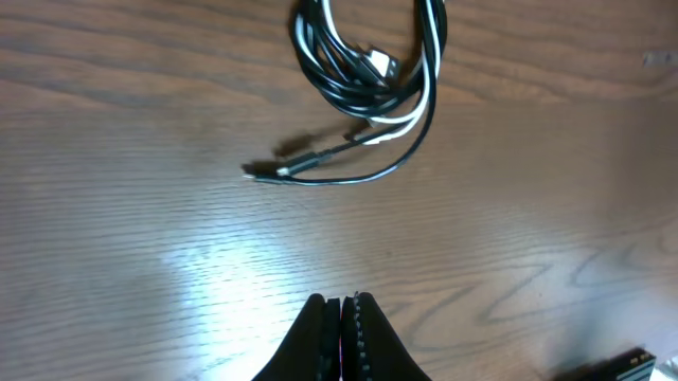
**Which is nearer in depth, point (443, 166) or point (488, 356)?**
Point (443, 166)

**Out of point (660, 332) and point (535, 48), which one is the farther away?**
Point (660, 332)

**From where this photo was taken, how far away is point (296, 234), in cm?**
~25.5 cm

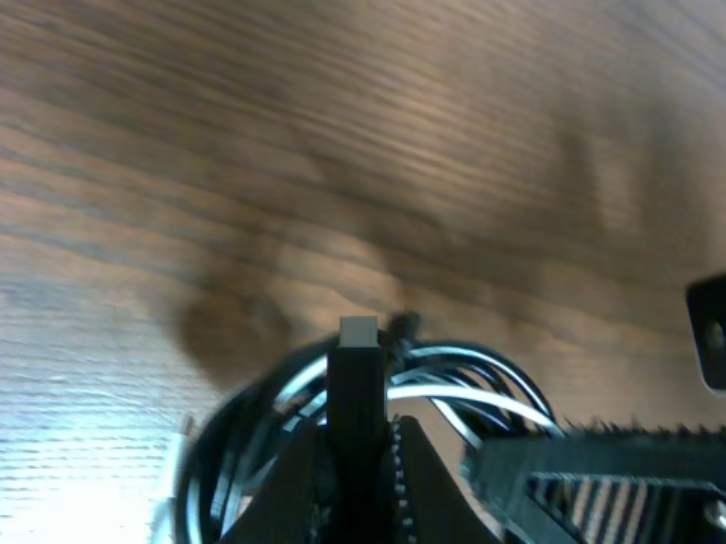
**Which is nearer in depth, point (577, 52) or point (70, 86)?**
Point (70, 86)

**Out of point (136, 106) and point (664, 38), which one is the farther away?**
Point (664, 38)

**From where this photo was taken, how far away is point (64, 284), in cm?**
~17.2 cm

